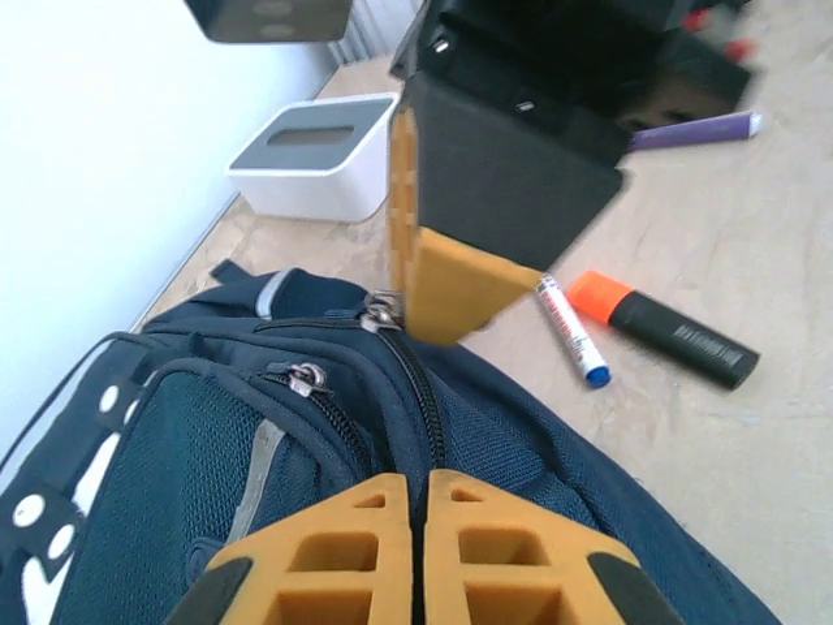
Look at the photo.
(1) What is the maximum extent of the highlighter @ <603, 298>?
Solution: I make the highlighter @ <603, 298> about 0.109 m.
(2) Width of the highlighter @ <603, 298> please.
Solution: About 0.024 m across.
(3) The purple pen @ <742, 126> and the highlighter @ <603, 298>: which one is nearer to the camera?
Solution: The highlighter, I think.
(4) Calculate the distance from the highlighter @ <603, 298> to the blue marker @ <588, 358>.
Solution: Around 0.043 m, point to point.
(5) Need depth of the blue marker @ <588, 358> from the camera.
Solution: Somewhere near 0.287 m.
